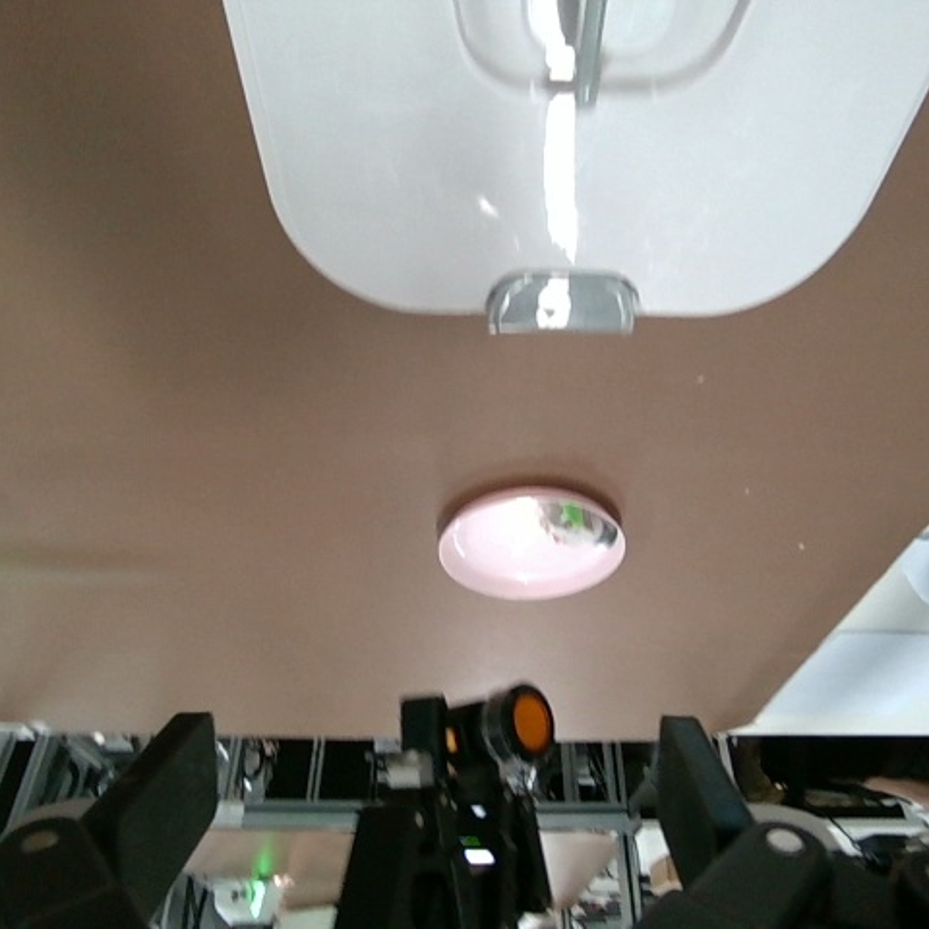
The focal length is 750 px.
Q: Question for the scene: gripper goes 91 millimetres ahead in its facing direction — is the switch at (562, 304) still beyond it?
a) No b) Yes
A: b) Yes
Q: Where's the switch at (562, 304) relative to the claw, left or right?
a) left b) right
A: b) right
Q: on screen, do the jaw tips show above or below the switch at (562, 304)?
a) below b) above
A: a) below
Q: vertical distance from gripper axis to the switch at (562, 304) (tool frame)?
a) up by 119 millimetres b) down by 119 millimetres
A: a) up by 119 millimetres
